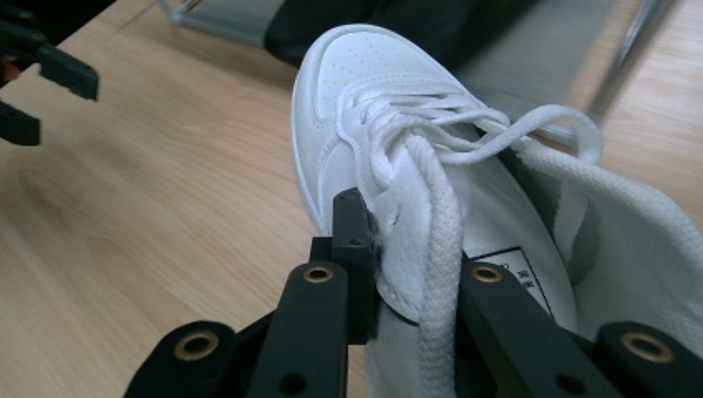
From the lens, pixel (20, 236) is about 0.314 m away.
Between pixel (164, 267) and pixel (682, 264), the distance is 0.284 m.
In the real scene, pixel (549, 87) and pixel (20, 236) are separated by 0.457 m, point to point.
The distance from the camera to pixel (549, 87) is 0.271 m.
